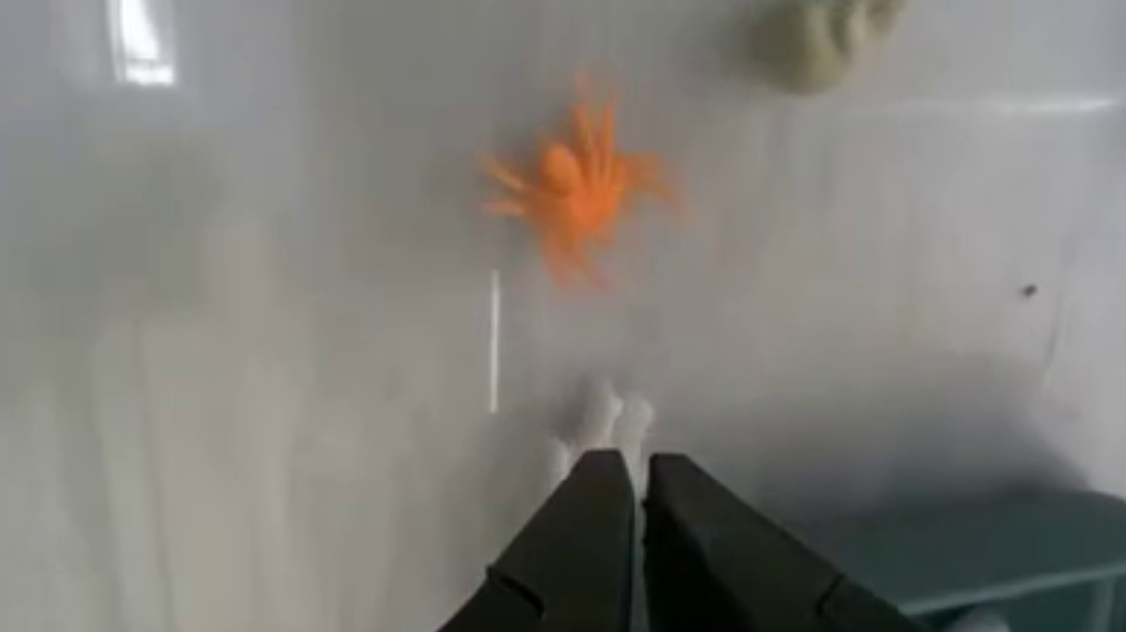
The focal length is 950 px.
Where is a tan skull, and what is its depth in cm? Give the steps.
Position in the image: (834, 30)
Edges: (742, 51), (890, 27)
Size in the image = √((890 − 742)² + (51 − 27)²) = 150 px
Actual size ≈ 2.3 cm
Distance = focal length × actual size ÷ size in the image = 950 × 2.3 ÷ 150 = 14.6 cm
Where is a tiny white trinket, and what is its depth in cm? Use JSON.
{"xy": [603, 422], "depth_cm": 17.3}
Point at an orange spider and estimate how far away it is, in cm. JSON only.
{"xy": [571, 182], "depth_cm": 15.5}
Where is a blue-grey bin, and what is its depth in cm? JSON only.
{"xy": [1039, 615], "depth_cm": 20.4}
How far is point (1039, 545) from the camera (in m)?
0.170
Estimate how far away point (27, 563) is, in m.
0.157
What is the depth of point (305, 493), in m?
0.164
